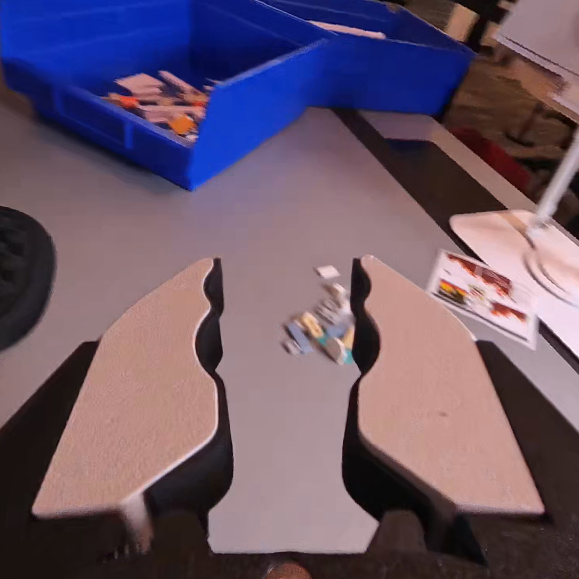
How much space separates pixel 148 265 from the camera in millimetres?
320

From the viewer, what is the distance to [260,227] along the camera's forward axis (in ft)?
1.269

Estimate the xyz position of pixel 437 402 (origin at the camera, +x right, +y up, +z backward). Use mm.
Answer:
(27, -21, -79)

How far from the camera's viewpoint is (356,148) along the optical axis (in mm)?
555

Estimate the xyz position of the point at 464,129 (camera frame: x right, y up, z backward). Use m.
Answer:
(0.851, 0.776, -2.091)

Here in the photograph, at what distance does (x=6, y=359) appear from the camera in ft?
0.795

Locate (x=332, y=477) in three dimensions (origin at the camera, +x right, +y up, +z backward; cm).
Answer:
(2.5, -10.7, -24.3)

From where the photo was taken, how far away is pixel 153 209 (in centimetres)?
36.6

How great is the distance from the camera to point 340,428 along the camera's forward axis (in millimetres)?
266

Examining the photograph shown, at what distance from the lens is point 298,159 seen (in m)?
0.496

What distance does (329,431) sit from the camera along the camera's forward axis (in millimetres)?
263

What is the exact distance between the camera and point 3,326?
9.49 inches
